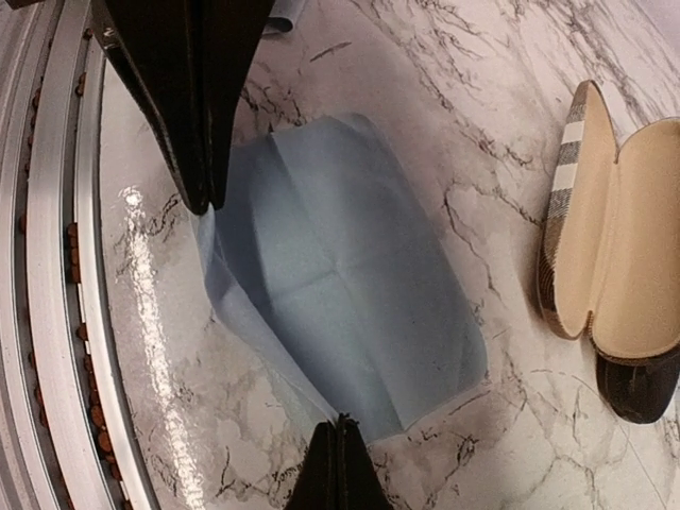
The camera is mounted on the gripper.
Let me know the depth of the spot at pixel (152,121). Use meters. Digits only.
0.104
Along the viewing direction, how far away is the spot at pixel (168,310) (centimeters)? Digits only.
13.0
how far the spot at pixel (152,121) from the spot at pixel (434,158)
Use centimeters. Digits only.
12.6
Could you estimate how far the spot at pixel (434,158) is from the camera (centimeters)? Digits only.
17.0
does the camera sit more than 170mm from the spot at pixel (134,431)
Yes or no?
no
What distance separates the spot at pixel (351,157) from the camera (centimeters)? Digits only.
16.1
